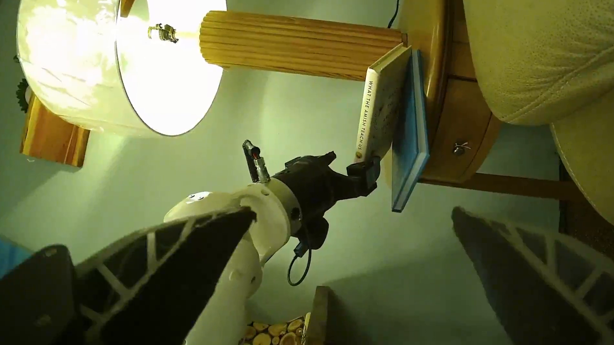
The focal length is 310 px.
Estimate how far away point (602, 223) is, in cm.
77.4
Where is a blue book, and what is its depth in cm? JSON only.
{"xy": [411, 146], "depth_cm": 41.1}
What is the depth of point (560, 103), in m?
0.20
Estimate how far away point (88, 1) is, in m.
0.44
